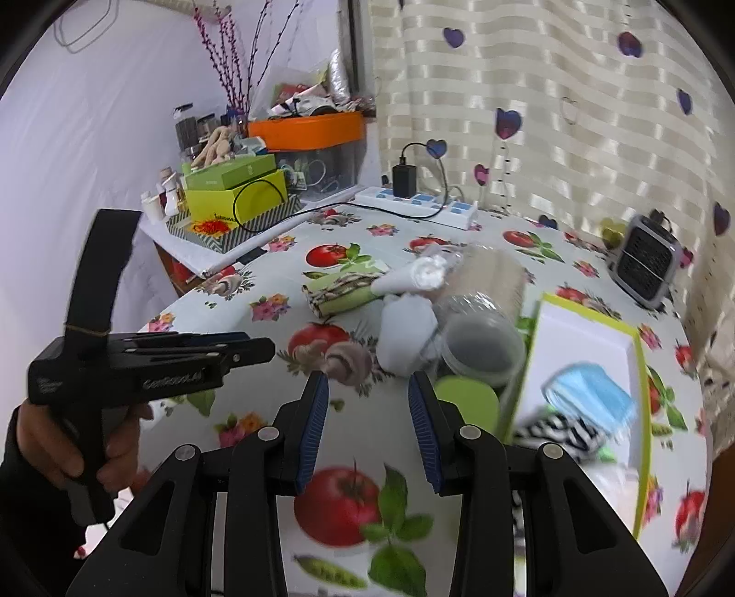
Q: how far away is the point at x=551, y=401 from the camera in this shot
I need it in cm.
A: The depth is 20.8 centimetres.
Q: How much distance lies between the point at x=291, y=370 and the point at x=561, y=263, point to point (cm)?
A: Approximately 45.4 centimetres.
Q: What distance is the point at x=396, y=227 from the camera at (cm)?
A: 50.7 centimetres from the camera.
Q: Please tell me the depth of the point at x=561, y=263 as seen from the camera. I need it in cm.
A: Looks like 40.1 centimetres.
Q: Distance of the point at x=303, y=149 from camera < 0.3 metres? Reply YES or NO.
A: NO
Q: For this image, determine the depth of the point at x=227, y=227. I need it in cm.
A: 56.1 centimetres.
